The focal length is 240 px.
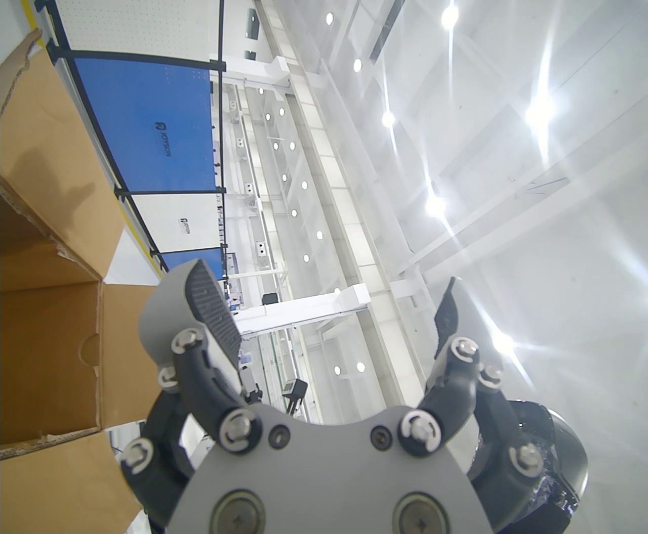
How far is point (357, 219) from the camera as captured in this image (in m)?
5.47

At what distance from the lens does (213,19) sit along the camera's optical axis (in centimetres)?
155.3

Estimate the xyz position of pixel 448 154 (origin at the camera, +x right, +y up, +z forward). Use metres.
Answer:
(1.810, 1.741, 3.702)

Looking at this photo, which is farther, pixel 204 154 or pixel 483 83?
pixel 483 83

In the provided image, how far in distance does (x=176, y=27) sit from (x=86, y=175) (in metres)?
2.10

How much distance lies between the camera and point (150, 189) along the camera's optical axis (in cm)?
264.2

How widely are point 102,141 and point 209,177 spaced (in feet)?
3.17

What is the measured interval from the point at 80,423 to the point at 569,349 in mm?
4199

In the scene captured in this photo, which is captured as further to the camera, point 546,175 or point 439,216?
point 439,216

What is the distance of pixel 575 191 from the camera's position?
8.077ft

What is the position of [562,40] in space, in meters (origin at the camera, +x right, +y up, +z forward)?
(2.543, 2.509, 2.232)

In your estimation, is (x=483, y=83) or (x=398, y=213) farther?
(x=398, y=213)

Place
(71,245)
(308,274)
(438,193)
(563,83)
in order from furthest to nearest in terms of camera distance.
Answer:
(308,274) > (438,193) > (563,83) > (71,245)

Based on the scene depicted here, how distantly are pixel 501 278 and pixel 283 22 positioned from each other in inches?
335.34

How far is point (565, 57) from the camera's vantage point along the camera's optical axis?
227.1 cm

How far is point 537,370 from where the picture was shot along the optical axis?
3.12m

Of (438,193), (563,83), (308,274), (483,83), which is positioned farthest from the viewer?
(308,274)

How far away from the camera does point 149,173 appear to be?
245.0 cm

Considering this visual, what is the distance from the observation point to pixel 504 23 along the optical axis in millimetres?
2654

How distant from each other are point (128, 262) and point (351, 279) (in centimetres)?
428.3

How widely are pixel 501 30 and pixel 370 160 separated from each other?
2824 mm

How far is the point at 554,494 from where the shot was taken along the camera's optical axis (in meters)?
0.32

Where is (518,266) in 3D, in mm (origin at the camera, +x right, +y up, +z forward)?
(2508, 6, 3167)
